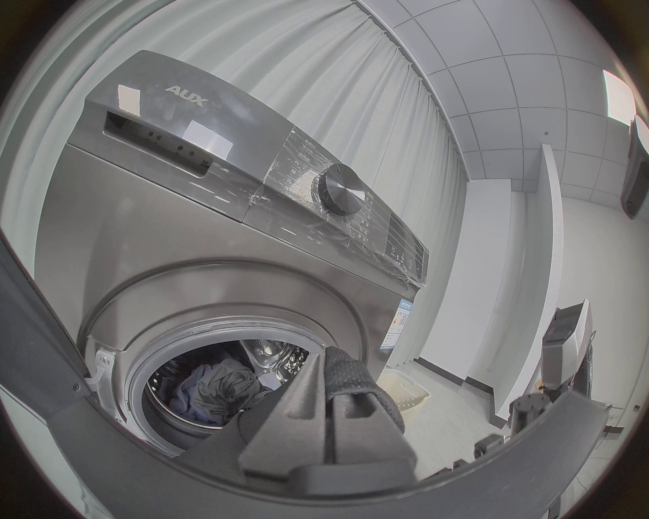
Distance of point <391, 204> from the lens in centimeters?
Answer: 107 centimetres.
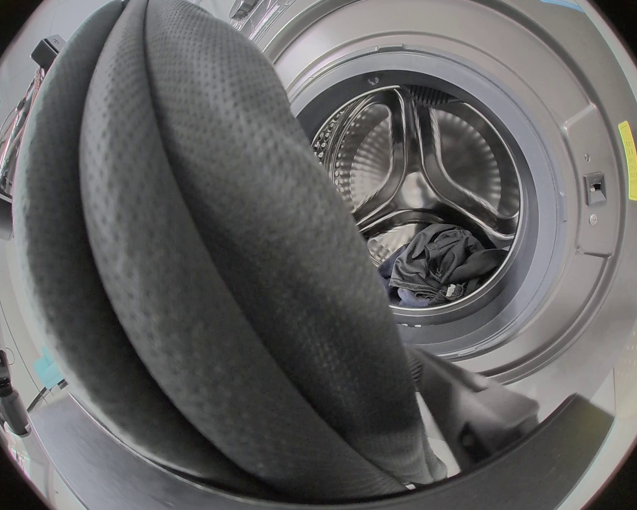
Distance of the drum at pixel <438, 263> from the lens in centimeters?
Answer: 27 centimetres.
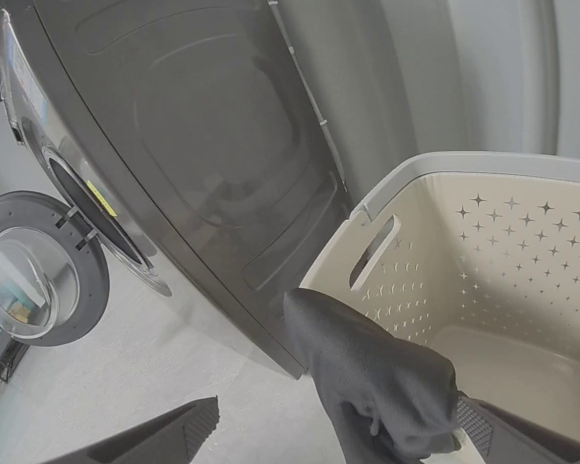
Distance of point <556, 181> from the lens in centimeters?
Answer: 18 centimetres.
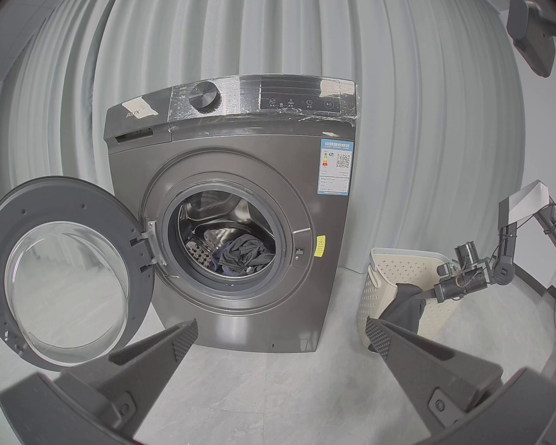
Distance of point <162, 349> from the lens in centimeters?
Answer: 6 centimetres.
